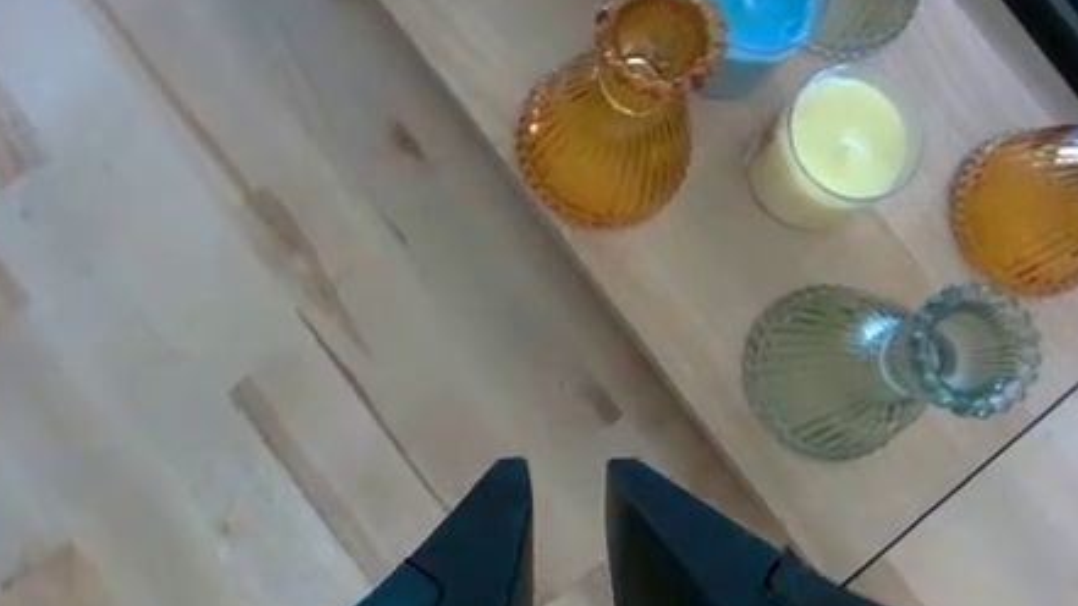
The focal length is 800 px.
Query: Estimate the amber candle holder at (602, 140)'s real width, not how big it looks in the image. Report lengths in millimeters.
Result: roughly 53 mm
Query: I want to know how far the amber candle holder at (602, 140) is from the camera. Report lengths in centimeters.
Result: roughly 27.4 cm
